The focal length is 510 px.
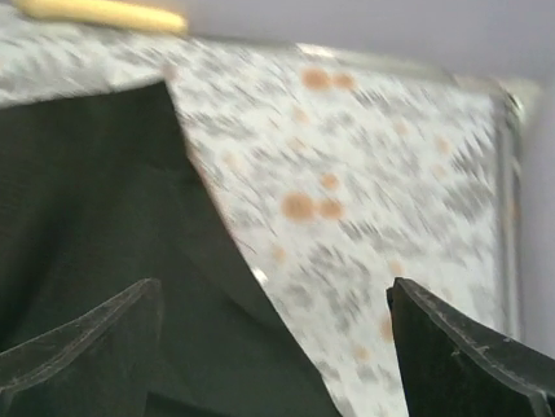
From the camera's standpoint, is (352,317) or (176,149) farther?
(352,317)

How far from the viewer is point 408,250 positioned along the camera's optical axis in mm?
600

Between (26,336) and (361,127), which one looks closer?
(26,336)

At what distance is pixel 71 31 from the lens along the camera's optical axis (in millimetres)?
714

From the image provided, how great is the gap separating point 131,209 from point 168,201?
33 mm

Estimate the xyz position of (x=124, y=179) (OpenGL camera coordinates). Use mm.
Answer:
(-116, 22, -388)

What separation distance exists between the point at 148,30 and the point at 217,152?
22.1cm

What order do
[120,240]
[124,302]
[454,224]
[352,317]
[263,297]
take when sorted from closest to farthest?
1. [124,302]
2. [120,240]
3. [263,297]
4. [352,317]
5. [454,224]

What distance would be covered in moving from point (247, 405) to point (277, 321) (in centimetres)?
7.1

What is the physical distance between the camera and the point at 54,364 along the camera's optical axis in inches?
3.26

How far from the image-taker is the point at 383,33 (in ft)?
2.303

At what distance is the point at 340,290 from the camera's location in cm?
57.1

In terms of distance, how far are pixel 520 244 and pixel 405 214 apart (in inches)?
6.61

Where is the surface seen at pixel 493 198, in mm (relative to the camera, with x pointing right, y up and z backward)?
(275, 12, -644)

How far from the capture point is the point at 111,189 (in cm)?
37.6

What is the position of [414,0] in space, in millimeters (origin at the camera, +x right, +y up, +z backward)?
(174, 264, -650)

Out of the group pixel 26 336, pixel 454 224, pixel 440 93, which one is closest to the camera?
pixel 26 336

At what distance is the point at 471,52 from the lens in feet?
2.311

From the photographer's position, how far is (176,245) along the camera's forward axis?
381 millimetres

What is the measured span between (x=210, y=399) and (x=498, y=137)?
1.808 ft

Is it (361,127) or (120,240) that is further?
(361,127)

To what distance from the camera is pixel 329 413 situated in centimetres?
33.9

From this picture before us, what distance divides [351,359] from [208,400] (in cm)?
24.8
